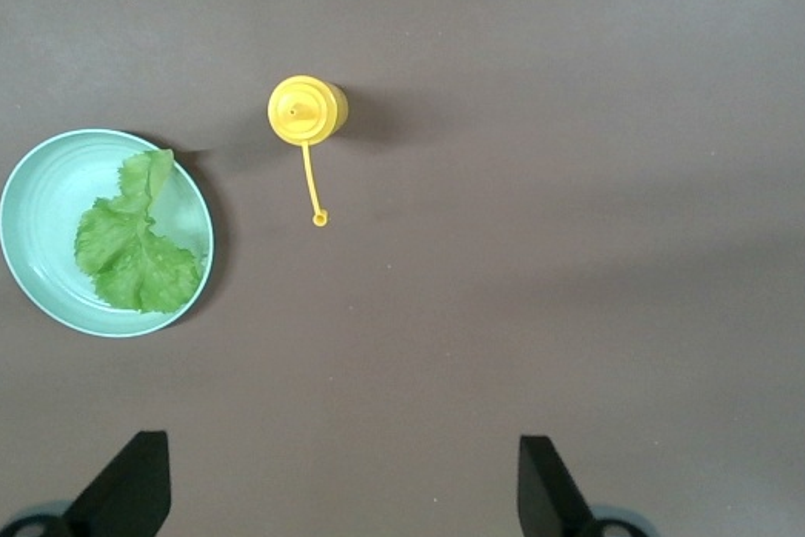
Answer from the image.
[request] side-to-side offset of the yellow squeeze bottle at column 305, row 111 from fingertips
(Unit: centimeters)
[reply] Left: 4.2 cm.
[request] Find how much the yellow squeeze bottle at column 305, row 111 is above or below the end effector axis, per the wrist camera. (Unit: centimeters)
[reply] Up: 11.2 cm.
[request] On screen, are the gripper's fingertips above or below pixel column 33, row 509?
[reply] Above.
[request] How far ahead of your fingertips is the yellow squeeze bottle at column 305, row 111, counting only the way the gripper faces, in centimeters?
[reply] About 25.0 cm.
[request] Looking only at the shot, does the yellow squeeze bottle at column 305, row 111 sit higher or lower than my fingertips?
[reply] Higher.
